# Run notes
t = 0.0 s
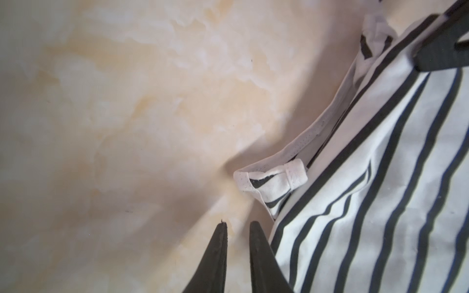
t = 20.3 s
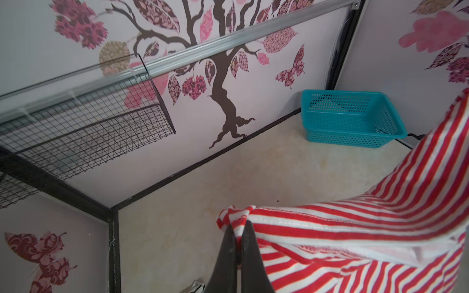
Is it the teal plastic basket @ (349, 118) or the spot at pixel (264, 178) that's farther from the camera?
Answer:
teal plastic basket @ (349, 118)
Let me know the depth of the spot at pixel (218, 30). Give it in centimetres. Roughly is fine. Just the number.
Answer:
50
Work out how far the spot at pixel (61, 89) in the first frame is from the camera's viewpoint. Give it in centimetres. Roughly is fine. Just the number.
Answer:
11
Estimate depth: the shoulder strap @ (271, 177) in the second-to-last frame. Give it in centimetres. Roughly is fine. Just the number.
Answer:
11
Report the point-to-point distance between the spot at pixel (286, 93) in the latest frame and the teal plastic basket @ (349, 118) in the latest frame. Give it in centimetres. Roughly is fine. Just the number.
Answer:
32
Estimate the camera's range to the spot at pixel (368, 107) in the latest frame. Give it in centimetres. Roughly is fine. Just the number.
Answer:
75
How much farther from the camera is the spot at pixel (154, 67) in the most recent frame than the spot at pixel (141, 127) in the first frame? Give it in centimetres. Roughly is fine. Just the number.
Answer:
34
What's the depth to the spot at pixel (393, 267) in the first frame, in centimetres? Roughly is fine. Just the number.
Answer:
11
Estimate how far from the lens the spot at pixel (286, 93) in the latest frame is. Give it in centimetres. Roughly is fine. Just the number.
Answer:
80
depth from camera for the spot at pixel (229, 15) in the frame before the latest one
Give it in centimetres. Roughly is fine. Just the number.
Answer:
13
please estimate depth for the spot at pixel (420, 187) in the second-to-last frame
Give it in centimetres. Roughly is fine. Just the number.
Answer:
11
